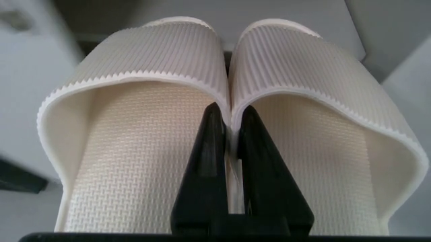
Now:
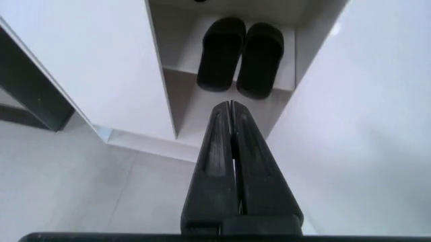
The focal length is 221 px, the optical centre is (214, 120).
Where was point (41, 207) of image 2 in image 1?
out of view
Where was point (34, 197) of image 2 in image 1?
out of view
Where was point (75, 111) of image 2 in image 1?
hidden
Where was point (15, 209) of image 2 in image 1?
out of view
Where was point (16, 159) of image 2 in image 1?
out of view
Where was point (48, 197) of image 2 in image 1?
out of view
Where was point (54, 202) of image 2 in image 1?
out of view
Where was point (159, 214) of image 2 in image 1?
out of view
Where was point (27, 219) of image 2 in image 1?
out of view
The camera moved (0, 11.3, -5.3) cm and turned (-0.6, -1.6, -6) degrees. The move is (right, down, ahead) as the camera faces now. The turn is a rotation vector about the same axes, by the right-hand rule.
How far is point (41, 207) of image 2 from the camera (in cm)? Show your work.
Same point in image 1: out of view, so can't triangulate
Depth by eye ≈ 67.7 cm
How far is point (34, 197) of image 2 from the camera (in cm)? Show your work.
Same point in image 1: out of view, so can't triangulate
Depth by eye ≈ 69.0 cm
